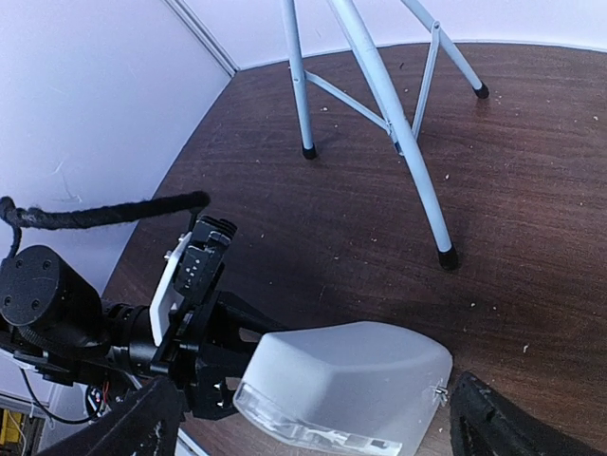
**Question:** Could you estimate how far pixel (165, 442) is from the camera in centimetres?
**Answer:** Around 7.9 cm.

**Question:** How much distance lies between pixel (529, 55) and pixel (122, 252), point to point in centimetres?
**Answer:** Estimated: 84.8 cm.

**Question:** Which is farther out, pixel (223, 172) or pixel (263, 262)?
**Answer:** That's pixel (223, 172).

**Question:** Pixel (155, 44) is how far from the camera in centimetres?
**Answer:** It's roughly 62.7 cm from the lens.

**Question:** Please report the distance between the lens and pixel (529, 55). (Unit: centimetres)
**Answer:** Close to 36.5 cm.

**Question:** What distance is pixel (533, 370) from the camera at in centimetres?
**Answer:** I'd say 21.3 cm.

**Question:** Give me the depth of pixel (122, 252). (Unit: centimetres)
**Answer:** Close to 62.0 cm.

